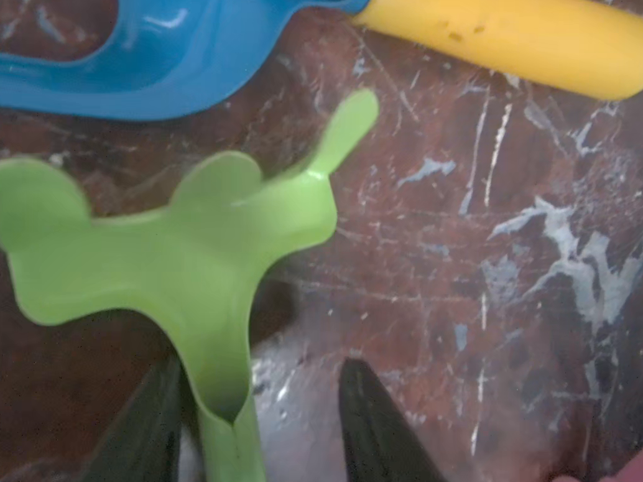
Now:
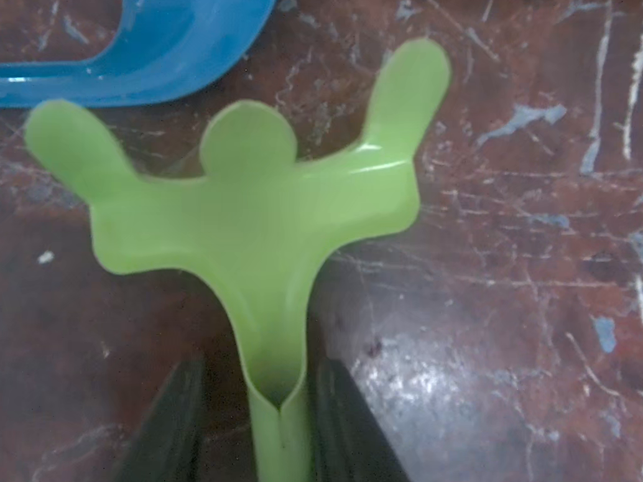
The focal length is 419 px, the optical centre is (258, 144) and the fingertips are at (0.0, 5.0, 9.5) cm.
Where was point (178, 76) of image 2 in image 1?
[166, 99]
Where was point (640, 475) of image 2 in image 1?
[470, 441]
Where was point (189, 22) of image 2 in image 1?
[186, 47]
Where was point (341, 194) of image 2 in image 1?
[282, 214]
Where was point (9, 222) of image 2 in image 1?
out of view
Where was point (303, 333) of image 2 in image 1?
[247, 352]
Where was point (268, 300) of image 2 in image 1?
[212, 324]
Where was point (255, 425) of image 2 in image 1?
[205, 439]
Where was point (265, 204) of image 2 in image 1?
[220, 233]
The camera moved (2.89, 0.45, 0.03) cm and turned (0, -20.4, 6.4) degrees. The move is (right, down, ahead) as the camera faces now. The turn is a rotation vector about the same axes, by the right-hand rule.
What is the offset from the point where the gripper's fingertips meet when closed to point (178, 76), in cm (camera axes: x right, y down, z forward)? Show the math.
In image 1: (166, 99)
Lens distortion: small
Corrected for the turn = (166, 99) rotated by (0, 20.4, -6.4) degrees = (312, 102)
Shift in x = 312 - 178 = 134 px
Pixels from centre = 312 - 258 = 54 px
Depth = (focal length * move right - pixels from centre * move ahead) / shift = (419 * 2.89 - 54 * 0.03) / 134 = (1210.91 - 1.62) / 134 = 1209.29 / 134 = 9.0 cm
Right of the camera = (x - centre x) * depth / focal length = (178 - 258) * 9.0 / 419 = -1.7 cm
Down from the camera = (y - centre y) * depth / focal length = (76 - 144) * 9.0 / 419 = -1.5 cm
Offset = (right, down, depth) - fingertips = (-1.7, -1.5, 9.0) - (0.0, 5.0, 9.5) = (-1.7, -6.5, -0.5) cm
Would the fingertips close on that exact spot? no
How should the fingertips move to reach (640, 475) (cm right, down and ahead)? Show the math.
In image 1: (470, 441)
Lens distortion: small
Corrected for the turn = (470, 441) rotated by (0, 20.4, -6.4) degrees = (760, 497)
Shift in x = 760 - 640 = 120 px
Pixels from centre = 760 - 258 = 502 px
Depth = (focal length * move right - pixels from centre * move ahead) / shift = (419 * 2.89 - 502 * 0.03) / 120 = (1210.91 - 15.06) / 120 = 1195.85 / 120 = 10.0 cm
Right of the camera ~ 9.2 cm
Down from the camera ~ 7.5 cm
Offset = (right, down, depth) - fingertips = (9.2, 7.5, 10.0) - (0.0, 5.0, 9.5) = (9.2, 2.5, 0.5) cm
Would the fingertips close on that exact spot? no
